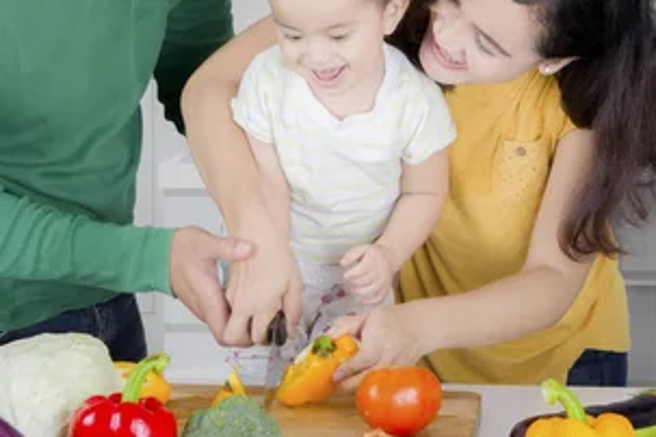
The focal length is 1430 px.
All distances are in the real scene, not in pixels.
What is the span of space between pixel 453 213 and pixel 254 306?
379 mm

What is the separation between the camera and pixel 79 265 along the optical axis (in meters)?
1.69

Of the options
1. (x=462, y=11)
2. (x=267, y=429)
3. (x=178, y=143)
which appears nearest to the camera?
(x=267, y=429)

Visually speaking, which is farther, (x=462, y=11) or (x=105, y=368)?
(x=462, y=11)

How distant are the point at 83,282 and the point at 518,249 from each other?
564 millimetres

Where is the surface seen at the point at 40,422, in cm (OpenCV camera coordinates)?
(-25, 17, 123)

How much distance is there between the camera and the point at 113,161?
78.4 inches

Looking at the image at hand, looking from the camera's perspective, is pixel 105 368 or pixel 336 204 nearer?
pixel 105 368

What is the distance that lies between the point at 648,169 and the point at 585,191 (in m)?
0.12

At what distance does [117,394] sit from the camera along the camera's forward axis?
1.25 m

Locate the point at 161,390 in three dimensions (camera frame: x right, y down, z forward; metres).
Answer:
(-0.16, 0.17, 1.40)

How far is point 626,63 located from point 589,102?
7cm

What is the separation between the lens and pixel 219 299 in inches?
64.6

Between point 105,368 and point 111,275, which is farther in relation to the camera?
point 111,275

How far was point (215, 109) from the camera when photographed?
6.03 ft

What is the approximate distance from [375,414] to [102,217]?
78cm

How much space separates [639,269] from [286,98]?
311 centimetres

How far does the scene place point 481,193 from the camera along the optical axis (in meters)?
1.86

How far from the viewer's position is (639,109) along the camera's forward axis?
175 cm

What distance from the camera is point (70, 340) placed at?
1.31 meters

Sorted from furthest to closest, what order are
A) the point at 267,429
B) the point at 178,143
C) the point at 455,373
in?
1. the point at 178,143
2. the point at 455,373
3. the point at 267,429

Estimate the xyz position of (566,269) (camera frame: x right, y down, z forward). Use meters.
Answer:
(0.29, 0.06, 1.75)

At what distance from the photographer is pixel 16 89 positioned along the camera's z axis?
1.80 meters
